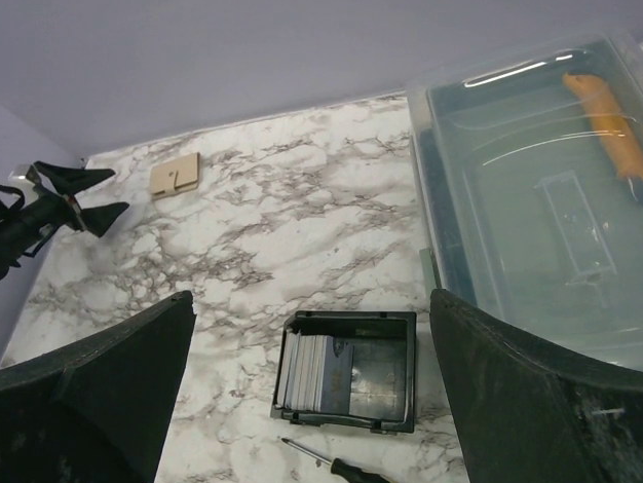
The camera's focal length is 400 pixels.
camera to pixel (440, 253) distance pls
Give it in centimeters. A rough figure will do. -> About 31 centimeters
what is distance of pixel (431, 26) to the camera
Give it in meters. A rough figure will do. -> About 0.58 meters
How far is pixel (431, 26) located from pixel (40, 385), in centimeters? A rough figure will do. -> About 65 centimeters
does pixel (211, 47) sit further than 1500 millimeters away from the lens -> No
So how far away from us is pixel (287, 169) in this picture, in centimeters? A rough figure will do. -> About 70 centimeters
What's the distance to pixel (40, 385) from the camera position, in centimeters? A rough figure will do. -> About 7 centimeters
